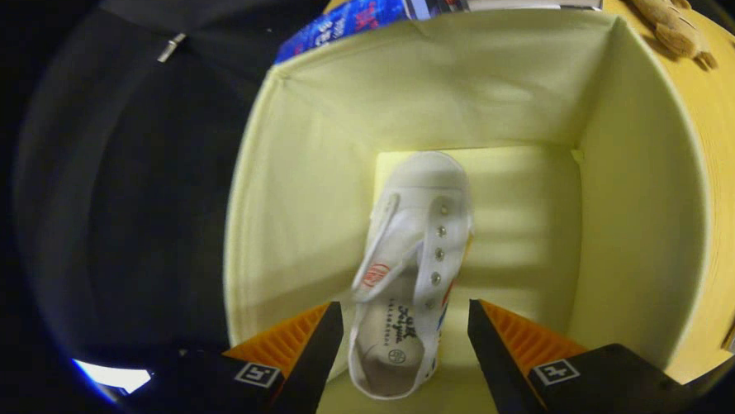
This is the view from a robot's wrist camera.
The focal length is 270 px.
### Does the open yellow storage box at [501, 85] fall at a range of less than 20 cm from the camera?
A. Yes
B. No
A.

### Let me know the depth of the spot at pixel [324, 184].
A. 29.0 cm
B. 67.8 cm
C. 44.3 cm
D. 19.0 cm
D.

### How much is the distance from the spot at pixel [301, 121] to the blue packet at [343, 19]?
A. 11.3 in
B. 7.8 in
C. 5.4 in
A.

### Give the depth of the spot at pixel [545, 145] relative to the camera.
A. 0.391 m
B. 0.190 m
B.

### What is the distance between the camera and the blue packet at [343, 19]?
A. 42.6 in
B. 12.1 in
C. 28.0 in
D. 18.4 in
B.

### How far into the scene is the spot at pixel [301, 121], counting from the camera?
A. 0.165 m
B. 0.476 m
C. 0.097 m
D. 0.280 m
A.

